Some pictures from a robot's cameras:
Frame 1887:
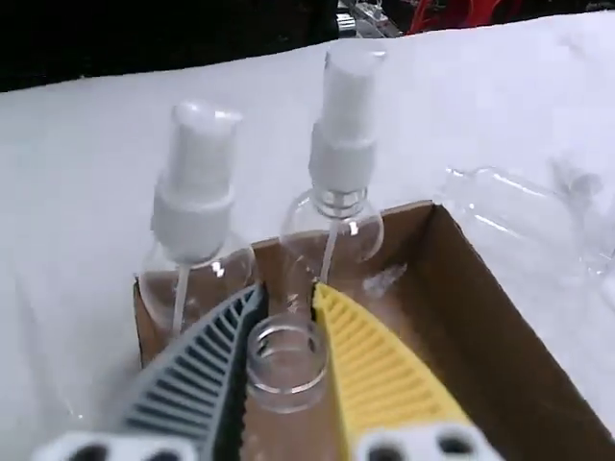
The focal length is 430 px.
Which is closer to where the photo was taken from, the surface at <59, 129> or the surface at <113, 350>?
Closer: the surface at <113, 350>
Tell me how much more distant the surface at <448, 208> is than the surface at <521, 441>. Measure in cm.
Roughly 12.5 cm.
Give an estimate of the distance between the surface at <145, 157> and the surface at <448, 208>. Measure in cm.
I get 25.2 cm.
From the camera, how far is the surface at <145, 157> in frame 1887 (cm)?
Roughly 36.3 cm from the viewpoint.
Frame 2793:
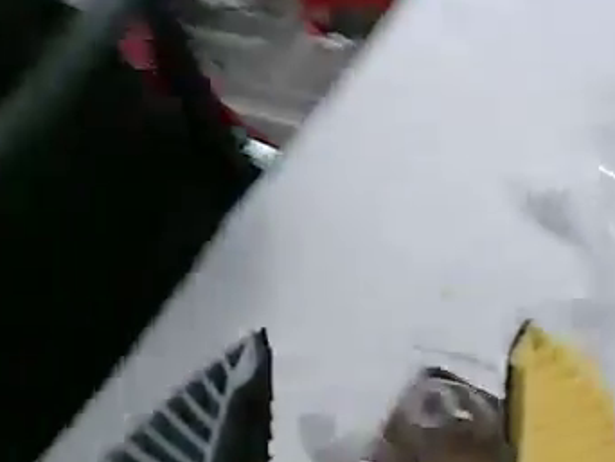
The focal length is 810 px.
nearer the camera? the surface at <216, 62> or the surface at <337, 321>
The surface at <337, 321> is nearer the lens.
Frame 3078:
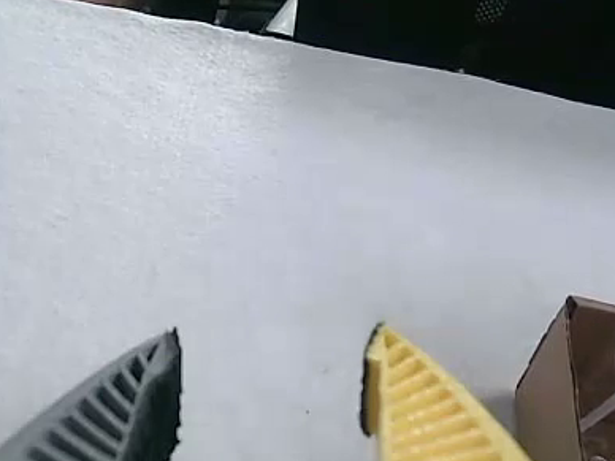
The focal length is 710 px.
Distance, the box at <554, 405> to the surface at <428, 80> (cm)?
roughly 27.1 cm
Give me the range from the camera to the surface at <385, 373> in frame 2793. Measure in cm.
About 49.9 cm.
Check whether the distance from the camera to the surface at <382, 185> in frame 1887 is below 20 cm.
No
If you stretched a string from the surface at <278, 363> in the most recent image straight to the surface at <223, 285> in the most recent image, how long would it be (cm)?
Roughly 4.4 cm in a straight line.
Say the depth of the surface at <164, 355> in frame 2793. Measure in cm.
Around 58.3 cm.
